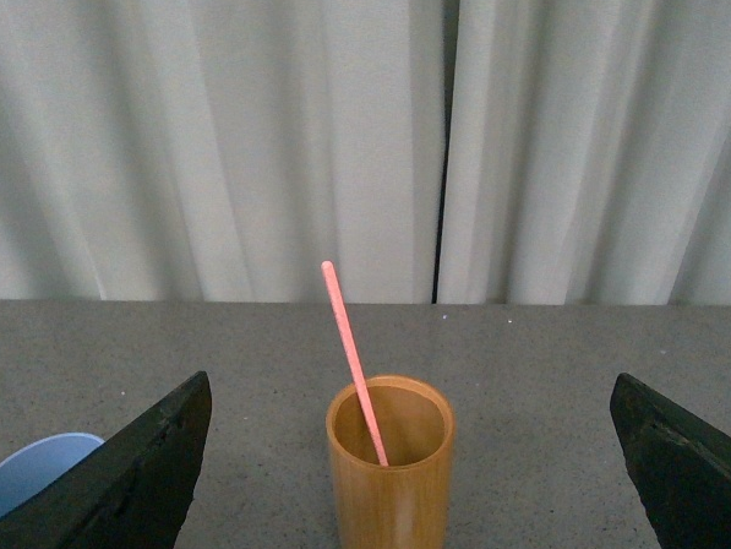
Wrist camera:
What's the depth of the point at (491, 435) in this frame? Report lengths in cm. 45.6
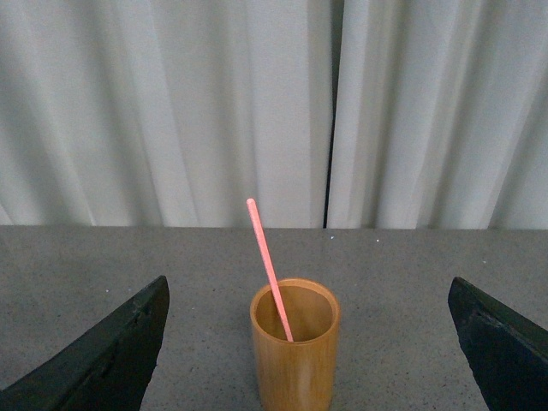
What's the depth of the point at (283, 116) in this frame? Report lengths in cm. 54.4
